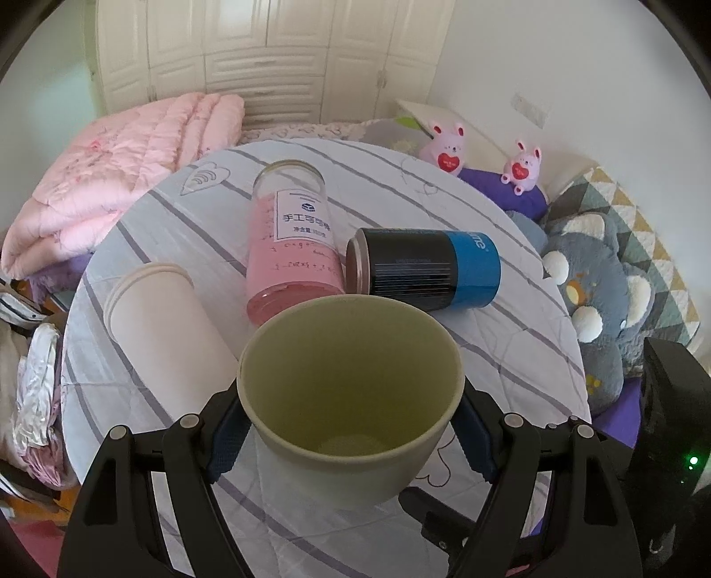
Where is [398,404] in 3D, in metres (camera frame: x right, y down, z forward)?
(0.024, 0.054, 0.123)

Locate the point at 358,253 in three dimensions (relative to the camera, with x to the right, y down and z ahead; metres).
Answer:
(0.006, -0.026, 0.178)

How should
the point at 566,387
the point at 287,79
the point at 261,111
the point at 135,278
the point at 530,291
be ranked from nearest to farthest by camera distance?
the point at 135,278
the point at 566,387
the point at 530,291
the point at 287,79
the point at 261,111

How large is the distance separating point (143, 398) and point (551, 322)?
1.236 ft

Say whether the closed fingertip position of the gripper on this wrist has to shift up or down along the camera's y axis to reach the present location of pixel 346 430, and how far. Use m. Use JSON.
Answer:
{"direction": "down", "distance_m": 0.041}

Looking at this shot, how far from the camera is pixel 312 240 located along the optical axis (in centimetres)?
16.7

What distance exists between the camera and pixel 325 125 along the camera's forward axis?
1.287m

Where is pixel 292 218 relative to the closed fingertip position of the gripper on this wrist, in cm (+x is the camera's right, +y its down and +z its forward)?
(-3.6, -8.3, 4.0)

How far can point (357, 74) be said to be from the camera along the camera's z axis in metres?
1.388

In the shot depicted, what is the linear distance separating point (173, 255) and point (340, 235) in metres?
0.160

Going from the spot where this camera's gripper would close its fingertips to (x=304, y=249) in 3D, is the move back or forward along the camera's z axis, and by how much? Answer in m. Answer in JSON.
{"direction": "forward", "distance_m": 0.031}

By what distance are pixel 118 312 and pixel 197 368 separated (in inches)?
2.41

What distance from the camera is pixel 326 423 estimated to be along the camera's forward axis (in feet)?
0.437

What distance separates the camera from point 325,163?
32.5cm

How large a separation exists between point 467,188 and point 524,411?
300 mm

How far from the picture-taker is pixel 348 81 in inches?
55.77

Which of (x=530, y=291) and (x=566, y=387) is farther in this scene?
(x=530, y=291)

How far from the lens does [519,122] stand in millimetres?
946

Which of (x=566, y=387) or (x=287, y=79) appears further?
(x=287, y=79)

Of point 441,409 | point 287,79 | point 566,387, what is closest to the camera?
point 441,409

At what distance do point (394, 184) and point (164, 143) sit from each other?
31.72 inches

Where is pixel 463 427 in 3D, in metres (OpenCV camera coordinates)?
(0.041, 0.048, 0.084)

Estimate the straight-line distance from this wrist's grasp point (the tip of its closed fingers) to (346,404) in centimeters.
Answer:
2.3

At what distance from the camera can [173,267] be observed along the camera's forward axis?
0.486ft

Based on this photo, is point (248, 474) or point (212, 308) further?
point (212, 308)

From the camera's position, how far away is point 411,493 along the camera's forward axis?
0.336 feet

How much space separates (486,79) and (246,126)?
1.544 meters
